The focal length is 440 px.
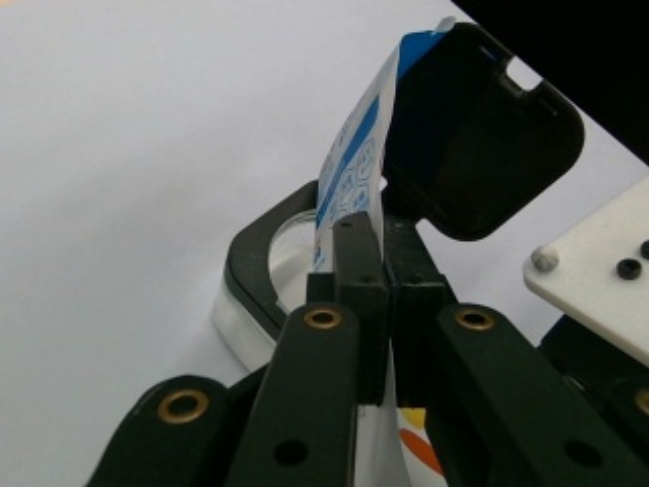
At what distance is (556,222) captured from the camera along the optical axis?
365 mm

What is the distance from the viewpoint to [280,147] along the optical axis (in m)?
0.311

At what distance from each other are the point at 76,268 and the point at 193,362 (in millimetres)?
80

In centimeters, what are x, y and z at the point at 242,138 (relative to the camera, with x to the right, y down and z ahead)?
(-5.7, -7.2, 30.4)

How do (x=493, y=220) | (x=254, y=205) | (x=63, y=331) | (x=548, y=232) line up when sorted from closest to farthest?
1. (x=493, y=220)
2. (x=63, y=331)
3. (x=254, y=205)
4. (x=548, y=232)

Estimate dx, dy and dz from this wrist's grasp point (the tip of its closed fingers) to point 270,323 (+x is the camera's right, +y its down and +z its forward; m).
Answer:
(-0.031, 0.029, 0.058)

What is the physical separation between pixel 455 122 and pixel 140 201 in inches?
7.23

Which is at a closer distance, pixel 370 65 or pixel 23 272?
pixel 23 272

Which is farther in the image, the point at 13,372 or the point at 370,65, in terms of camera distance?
the point at 370,65

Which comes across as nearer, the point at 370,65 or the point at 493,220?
the point at 493,220

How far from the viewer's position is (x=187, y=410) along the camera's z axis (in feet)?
0.200

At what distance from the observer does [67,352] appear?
21.4 cm

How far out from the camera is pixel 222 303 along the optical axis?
0.209 m

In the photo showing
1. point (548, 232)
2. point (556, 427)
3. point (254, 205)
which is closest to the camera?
point (556, 427)

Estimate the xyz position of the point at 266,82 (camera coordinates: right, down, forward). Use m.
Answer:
(-0.044, -0.123, 0.335)

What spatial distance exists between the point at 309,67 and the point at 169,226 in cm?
18.3

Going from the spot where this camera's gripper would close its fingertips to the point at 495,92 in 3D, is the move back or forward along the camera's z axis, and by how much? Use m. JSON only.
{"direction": "forward", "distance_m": 0.052}

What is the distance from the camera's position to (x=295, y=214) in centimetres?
19.2

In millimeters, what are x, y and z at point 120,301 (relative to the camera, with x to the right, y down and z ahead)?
(-108, 31, 232)

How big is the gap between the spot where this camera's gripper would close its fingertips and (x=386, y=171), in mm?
101

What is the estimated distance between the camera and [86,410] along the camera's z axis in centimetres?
20.6

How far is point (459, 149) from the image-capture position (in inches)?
7.12

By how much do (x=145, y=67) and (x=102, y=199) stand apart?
0.110 m

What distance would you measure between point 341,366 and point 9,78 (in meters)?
0.311

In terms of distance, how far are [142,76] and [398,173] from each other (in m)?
0.206

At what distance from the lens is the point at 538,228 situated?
35.5cm

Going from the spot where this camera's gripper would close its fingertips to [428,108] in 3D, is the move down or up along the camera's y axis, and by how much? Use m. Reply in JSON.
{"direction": "up", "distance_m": 0.058}
